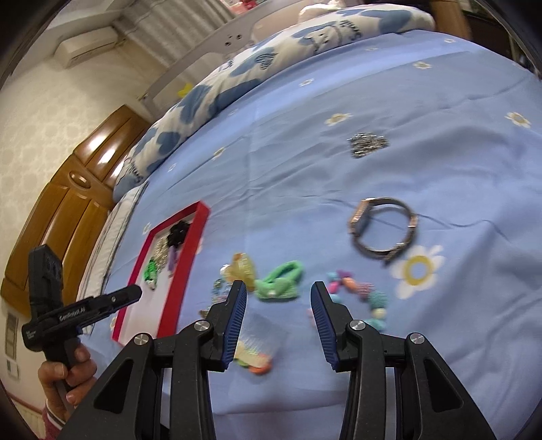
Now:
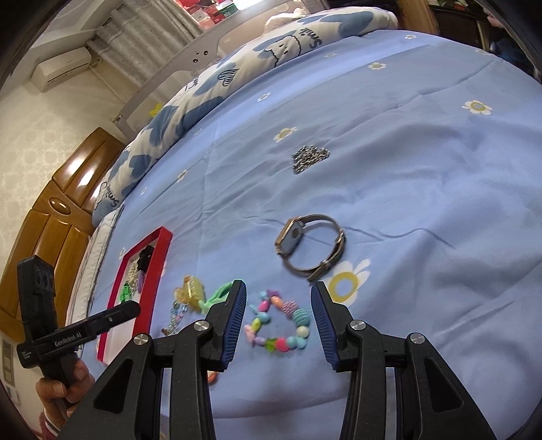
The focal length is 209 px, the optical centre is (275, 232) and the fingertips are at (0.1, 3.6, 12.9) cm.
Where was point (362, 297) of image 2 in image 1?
[440, 280]
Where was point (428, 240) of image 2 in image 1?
[491, 232]
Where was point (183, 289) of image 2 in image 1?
[232, 267]
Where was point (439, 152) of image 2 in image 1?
[490, 155]
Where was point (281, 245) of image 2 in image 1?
[355, 224]
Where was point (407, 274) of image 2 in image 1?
[476, 261]
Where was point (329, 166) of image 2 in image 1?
[391, 154]
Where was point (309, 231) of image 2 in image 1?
[376, 215]
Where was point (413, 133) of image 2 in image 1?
[467, 135]
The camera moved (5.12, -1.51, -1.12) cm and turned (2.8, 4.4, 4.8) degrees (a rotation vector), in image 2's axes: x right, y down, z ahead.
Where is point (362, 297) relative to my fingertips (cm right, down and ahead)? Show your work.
Same point in image 1: (440, 280)
Lens distortion: too large to triangulate
Estimated depth ≈ 13.3 cm
Right of the camera ≈ 6.2 cm
Down from the camera ≈ 4.6 cm
From the fingertips = (right, down, depth) - fingertips = (6.2, 4.6, 13.3) - (0.1, 3.6, 12.9) = (6.1, 1.0, 0.4) cm
Between the fingers? no
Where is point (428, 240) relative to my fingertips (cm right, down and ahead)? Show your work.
Same point in image 1: (491, 232)
Lens distortion: too large to triangulate
Estimated depth ≈ 12.0 cm
Right of the camera ≈ 10.9 cm
Down from the camera ≈ 0.6 cm
From the fingertips = (right, down, depth) - fingertips = (10.9, 0.6, 12.0) - (0.1, 3.6, 12.9) = (10.8, -3.0, -0.9) cm
Between the fingers? no
